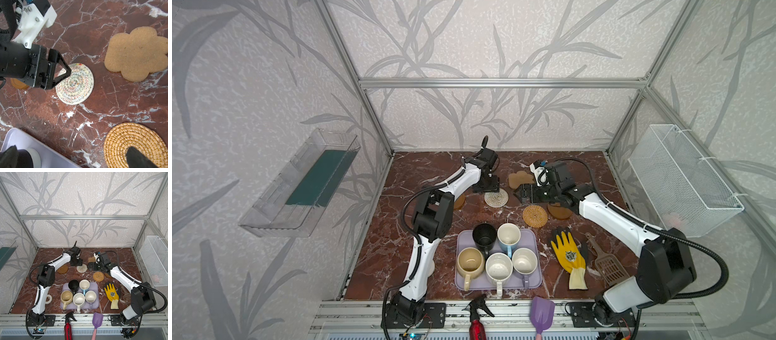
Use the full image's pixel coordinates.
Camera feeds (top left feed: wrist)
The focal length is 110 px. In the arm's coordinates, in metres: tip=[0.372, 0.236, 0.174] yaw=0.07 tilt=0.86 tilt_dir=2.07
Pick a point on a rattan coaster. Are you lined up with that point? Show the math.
Rattan coaster: at (143, 138)
Spot straight below the gripper: (102, 134)
Offset right in the picture ≈ 0.074 m
Offset up in the picture ≈ -0.004 m
Picture right, in the arm's axes = (cos(yaw), sin(yaw)) = (cos(0.07), sin(0.07)) = (0.998, 0.070)
Picture up, in the arm's axes = (-sin(yaw), cos(yaw)) = (-0.070, 0.998)
Move = offset right * picture right + offset up * picture up = 0.074 * (0.998, 0.070) + (-0.004) * (-0.070, 0.998) = (0.074, 0.001) m
Target = tip + move = (0.372, 0.236) + (0.074, 0.001) = (0.446, 0.237) m
Length of the move = sqrt(0.074^2 + 0.001^2) = 0.074 m
Lined up (within 0.02 m)? 0.074 >= 0.02, so no
